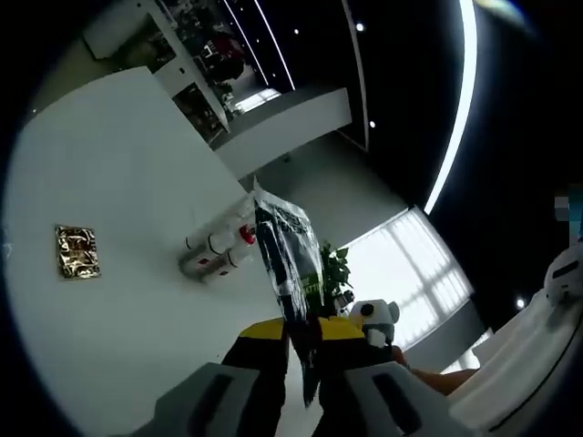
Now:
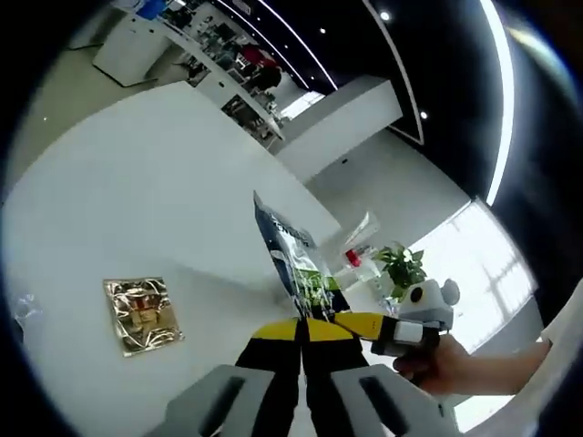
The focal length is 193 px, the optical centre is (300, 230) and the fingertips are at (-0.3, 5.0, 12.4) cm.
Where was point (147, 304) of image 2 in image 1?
[80, 246]
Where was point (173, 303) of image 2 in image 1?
[98, 249]
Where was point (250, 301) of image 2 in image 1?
[162, 264]
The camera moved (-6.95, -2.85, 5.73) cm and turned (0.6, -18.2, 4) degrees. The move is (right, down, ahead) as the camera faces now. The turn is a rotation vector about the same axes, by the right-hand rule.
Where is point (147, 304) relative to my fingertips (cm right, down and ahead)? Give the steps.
In image 1: (80, 246)
Lens distortion: too large to triangulate
Depth ≈ 11.8 cm
Right of the camera ≈ -13.1 cm
Down from the camera ≈ 6.3 cm
From the fingertips = (right, down, depth) − fingertips = (-13.1, 6.3, 11.8) − (-0.3, 5.0, 12.4) = (-12.8, 1.3, -0.6) cm
If I closed now, would that point be between the fingertips? no
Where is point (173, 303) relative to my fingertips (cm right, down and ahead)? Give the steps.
In image 1: (98, 249)
Lens distortion: significant, but it mostly cancels in the depth
With the camera's turn undone = (98, 249) rotated by (-0.6, 18.2, -4) degrees = (198, 256)
Disparity in y = 256 − 303 = -47 px
Pixels from centre = 256 − 230 = 26 px
Depth = (focal length × move down − pixels from centre × move ahead) / disparity = (193 × (-2.85) − 26 × 5.73) / (-47) = (-550.05 − 148.98) / (-47) = -699.03 / (-47) = 14.9 cm
Right of the camera ≈ -12.4 cm
Down from the camera ≈ 7.1 cm
From the fingertips = (right, down, depth) − fingertips = (-12.4, 7.1, 14.9) − (-0.3, 5.0, 12.4) = (-12.1, 2.1, 2.5) cm
If I closed now, would that point be between the fingertips? no
